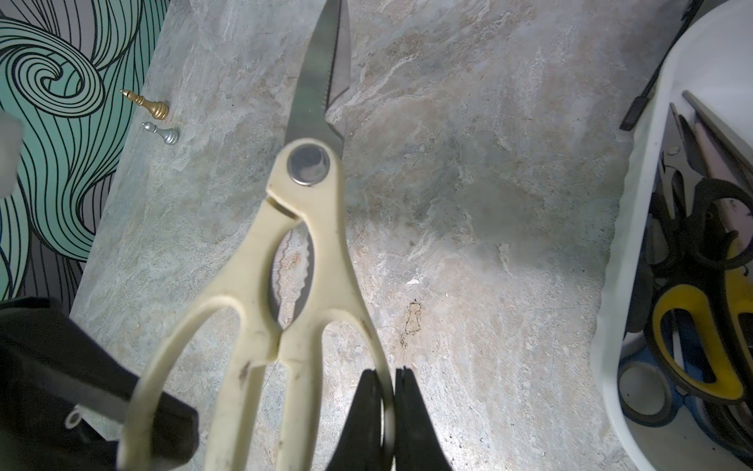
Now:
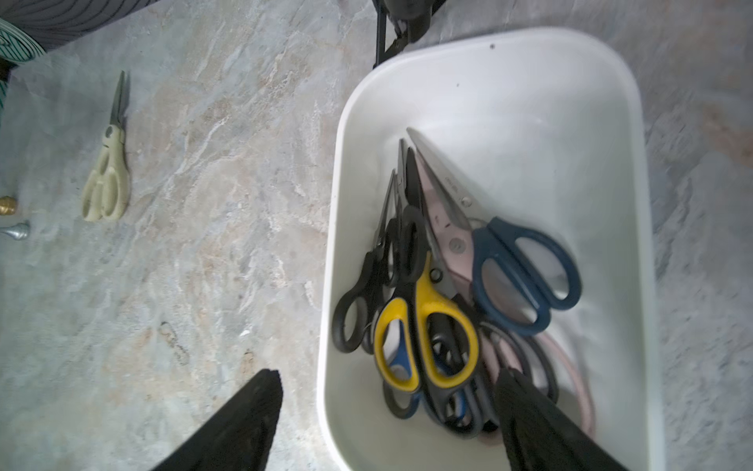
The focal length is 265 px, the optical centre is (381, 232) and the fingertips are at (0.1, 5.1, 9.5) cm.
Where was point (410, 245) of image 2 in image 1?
[702, 226]
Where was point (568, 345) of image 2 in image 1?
out of view
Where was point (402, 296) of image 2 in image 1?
[694, 284]
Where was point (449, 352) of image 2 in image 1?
out of view
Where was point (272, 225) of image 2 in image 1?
[463, 175]
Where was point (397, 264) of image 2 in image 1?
[682, 244]
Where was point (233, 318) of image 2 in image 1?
[400, 263]
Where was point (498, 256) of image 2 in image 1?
out of view
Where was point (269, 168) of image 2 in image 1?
[465, 114]
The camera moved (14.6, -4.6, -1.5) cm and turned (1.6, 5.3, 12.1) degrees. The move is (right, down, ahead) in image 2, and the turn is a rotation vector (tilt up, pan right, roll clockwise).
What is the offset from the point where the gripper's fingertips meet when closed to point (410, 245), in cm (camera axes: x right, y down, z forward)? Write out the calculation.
In image 1: (702, 226)
Lens distortion: small
With the camera's turn undone = (702, 226) rotated by (-1.6, -5.3, -12.1) degrees = (640, 176)
Shift in x = 640 - 410 = 230 px
Pixels from centre = 640 - 381 = 259 px
Depth = (focal length * move right - pixels from centre * move ahead) / shift = (265 * 14.6 - 259 * (-1.5)) / 230 = (3869 - (-388.5)) / 230 = 4257.5 / 230 = 18.5 cm
Right of the camera = (x - centre x) * depth / focal length = (410 - 381) * 18.5 / 265 = 2.0 cm
Down from the camera = (y - centre y) * depth / focal length = (245 - 232) * 18.5 / 265 = 0.9 cm
Offset = (right, down, depth) - fingertips = (2.0, 0.9, 18.5) - (0.1, 5.1, 9.5) = (1.9, -4.2, 9.0) cm
Between the fingers? no
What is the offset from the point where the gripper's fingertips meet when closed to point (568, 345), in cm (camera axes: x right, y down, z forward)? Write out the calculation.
In image 1: out of view, so can't triangulate
Estimated depth ~ 16.9 cm
Right of the camera ~ 11.9 cm
Down from the camera ~ 6.8 cm
Offset = (right, down, depth) - fingertips = (11.9, 6.8, 16.9) - (0.1, 5.1, 9.5) = (11.8, 1.7, 7.4) cm
Between the fingers? no
